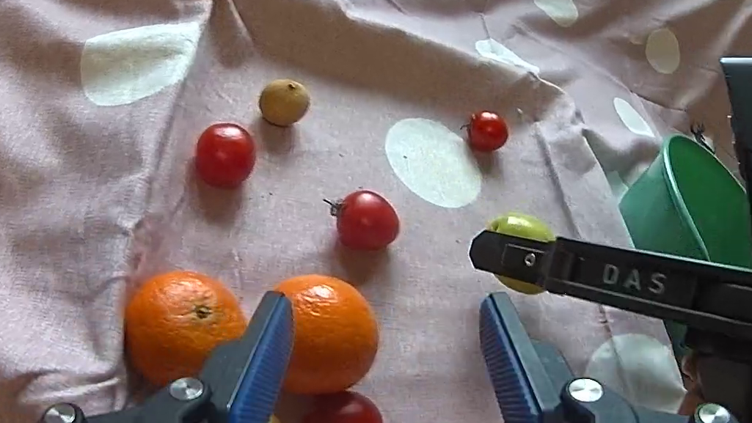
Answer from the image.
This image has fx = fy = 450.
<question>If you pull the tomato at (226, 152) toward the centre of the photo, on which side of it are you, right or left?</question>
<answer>right</answer>
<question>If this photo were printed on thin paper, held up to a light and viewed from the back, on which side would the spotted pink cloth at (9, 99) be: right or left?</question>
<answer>right</answer>
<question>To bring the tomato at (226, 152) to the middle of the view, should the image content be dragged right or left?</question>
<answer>right</answer>
